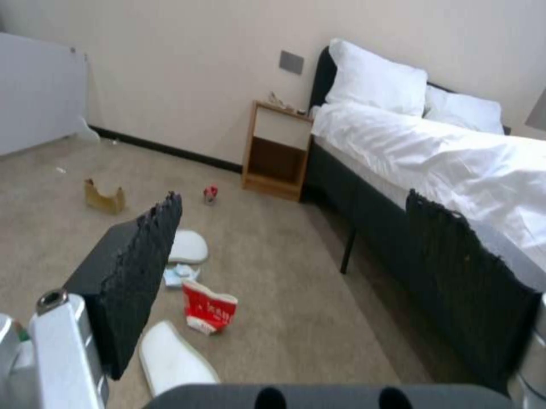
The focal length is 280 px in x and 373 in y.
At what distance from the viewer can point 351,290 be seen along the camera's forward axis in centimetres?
114.2

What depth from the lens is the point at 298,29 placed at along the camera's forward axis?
1.982 metres

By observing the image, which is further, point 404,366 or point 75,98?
point 75,98

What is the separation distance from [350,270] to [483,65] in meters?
1.925

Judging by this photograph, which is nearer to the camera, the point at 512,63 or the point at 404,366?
the point at 404,366

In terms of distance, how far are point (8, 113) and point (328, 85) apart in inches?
69.85

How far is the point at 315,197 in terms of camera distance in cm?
209.0

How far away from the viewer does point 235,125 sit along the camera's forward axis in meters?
2.067

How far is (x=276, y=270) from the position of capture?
112.9 centimetres

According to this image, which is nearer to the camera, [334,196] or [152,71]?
[334,196]

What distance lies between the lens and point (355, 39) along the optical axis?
6.712 feet

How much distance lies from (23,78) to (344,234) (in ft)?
5.708

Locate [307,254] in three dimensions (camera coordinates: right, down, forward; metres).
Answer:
(0.159, 0.174, 1.313)

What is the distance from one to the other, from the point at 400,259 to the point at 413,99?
1278 millimetres

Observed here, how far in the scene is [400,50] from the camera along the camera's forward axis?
6.904 ft

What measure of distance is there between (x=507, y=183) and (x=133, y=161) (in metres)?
1.788

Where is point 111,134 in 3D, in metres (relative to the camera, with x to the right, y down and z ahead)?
(-1.157, -0.377, 1.972)

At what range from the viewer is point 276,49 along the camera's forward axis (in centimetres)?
199.3

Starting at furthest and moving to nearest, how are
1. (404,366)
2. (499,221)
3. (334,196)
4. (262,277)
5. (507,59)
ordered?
(507,59)
(334,196)
(262,277)
(404,366)
(499,221)

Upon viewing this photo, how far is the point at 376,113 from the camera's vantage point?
122.7 cm

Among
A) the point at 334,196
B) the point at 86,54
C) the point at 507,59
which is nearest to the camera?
the point at 334,196

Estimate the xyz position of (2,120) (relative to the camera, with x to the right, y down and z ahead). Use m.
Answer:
(-1.210, -0.283, 1.236)

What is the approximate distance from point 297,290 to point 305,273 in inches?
4.96
